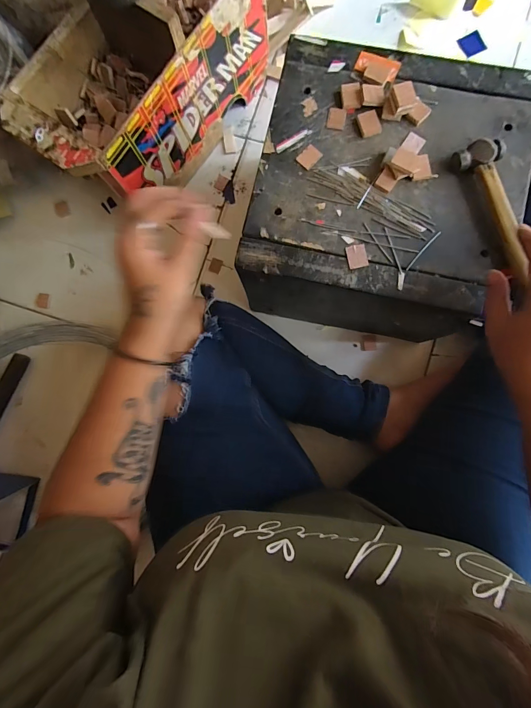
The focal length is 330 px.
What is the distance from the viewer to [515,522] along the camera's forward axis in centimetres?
34.2

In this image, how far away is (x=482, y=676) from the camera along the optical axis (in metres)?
0.159

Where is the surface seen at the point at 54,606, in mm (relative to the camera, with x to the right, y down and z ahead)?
(-123, 148, 195)

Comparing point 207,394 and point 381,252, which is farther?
point 207,394

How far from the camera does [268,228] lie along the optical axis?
349 millimetres

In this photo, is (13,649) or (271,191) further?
(271,191)

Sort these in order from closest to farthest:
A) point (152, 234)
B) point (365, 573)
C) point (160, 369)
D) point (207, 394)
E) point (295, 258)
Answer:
point (365, 573) → point (152, 234) → point (160, 369) → point (295, 258) → point (207, 394)

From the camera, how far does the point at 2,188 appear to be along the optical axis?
55.6 cm

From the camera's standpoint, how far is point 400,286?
1.112 ft

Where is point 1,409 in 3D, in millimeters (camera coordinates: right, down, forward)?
(-441, 93, 555)

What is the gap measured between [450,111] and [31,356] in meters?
0.676

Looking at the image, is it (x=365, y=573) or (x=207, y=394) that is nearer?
(x=365, y=573)

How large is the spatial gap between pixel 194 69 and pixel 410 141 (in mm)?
308

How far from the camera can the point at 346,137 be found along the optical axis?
35.6 cm

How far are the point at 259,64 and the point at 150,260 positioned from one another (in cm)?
49.4

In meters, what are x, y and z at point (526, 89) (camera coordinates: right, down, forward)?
(0.272, -0.276, 0.347)

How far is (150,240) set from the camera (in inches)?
10.57

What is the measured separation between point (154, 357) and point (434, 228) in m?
0.308

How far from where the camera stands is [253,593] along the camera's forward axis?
18.9 cm

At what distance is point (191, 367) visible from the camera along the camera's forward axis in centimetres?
38.2

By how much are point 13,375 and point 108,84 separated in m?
0.476

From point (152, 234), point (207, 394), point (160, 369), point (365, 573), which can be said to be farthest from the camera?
point (207, 394)

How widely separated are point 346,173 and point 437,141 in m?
0.100
